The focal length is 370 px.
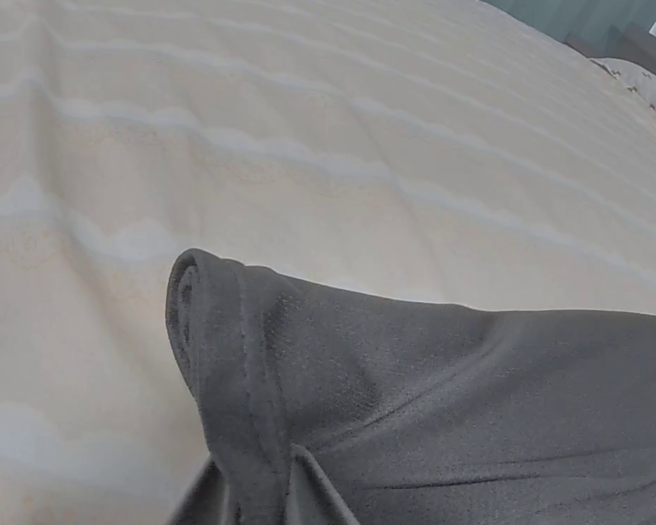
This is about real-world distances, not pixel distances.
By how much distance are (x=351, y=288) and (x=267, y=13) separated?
0.961ft

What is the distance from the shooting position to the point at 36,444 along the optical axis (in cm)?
7.2

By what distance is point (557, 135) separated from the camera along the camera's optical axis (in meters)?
0.360

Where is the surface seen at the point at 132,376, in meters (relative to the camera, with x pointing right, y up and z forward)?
(-0.055, -0.033, 0.094)

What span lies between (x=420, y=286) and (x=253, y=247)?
7.1cm

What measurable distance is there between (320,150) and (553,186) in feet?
0.661

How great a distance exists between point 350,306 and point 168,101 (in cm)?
14.1

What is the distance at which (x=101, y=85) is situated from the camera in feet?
0.534

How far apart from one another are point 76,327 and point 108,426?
0.105ft

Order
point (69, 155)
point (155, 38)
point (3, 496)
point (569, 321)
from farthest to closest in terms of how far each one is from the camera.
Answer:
point (155, 38)
point (569, 321)
point (69, 155)
point (3, 496)

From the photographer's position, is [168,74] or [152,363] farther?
[168,74]

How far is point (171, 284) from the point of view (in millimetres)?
113

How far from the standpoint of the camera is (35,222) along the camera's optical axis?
10.5 centimetres

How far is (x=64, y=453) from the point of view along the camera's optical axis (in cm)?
7.4

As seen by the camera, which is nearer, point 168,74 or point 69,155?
point 69,155

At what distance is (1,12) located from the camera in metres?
0.179

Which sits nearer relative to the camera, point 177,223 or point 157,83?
point 177,223

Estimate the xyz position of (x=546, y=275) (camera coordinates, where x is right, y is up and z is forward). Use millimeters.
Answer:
(123, -7, 197)

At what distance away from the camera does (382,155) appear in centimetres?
20.6

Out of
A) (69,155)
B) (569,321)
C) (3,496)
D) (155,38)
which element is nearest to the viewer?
(3,496)

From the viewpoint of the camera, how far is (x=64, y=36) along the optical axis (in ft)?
0.596

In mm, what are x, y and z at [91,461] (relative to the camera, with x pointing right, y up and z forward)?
(-60, -53, 76)

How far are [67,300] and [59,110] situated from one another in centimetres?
10.9
